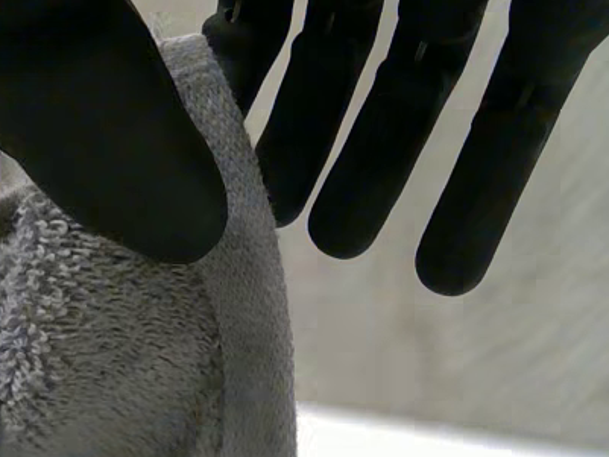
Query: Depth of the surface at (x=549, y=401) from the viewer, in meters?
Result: 0.573
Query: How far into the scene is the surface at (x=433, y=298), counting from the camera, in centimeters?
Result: 60.6
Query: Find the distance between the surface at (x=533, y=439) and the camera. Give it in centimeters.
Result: 58.3
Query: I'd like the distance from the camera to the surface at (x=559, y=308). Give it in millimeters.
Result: 559
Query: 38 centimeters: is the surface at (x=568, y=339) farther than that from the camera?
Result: Yep
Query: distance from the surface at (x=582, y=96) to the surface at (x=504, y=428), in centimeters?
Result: 31.8
